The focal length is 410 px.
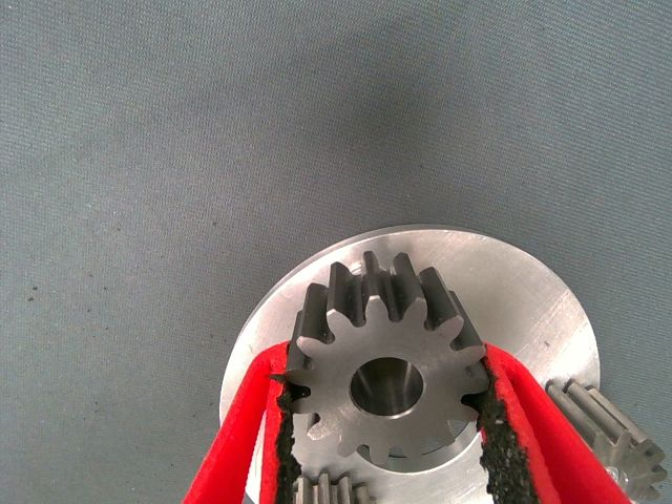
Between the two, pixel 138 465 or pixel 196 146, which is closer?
pixel 196 146

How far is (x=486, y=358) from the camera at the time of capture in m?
0.084

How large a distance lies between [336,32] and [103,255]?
0.099 metres

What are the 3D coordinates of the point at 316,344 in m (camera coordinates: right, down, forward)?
(-0.005, 0.017, 0.080)

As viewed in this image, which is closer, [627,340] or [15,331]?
[15,331]

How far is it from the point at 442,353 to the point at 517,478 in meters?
0.024

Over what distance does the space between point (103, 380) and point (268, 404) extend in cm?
9.7

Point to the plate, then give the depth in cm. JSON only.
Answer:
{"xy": [524, 289], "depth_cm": 13.7}

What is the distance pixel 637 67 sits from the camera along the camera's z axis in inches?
4.99

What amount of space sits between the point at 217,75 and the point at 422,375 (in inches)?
3.89

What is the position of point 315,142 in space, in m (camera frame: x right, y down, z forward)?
(-0.008, -0.035, 0.125)

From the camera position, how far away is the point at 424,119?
0.126 meters

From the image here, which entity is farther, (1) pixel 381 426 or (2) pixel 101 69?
(2) pixel 101 69

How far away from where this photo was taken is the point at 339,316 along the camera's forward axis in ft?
0.256

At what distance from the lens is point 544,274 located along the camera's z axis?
0.447ft

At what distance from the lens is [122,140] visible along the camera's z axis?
12.0 cm

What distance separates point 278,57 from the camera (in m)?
0.117

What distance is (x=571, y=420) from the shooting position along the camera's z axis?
137 millimetres
